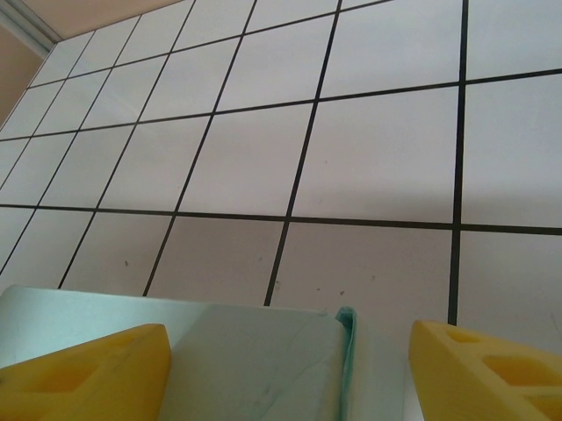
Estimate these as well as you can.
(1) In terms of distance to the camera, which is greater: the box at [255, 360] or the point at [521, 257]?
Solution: The point at [521, 257].
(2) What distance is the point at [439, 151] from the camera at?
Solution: 20.5 cm.
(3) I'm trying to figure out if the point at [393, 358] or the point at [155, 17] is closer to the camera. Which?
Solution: The point at [393, 358].
